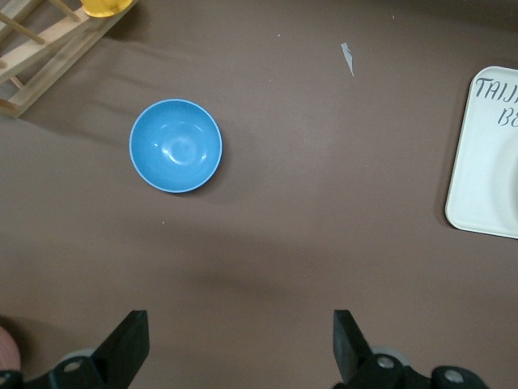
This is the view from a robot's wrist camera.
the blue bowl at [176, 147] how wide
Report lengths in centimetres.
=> 14 cm
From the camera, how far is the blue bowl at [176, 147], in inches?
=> 20 in
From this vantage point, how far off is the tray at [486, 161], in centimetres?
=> 51 cm
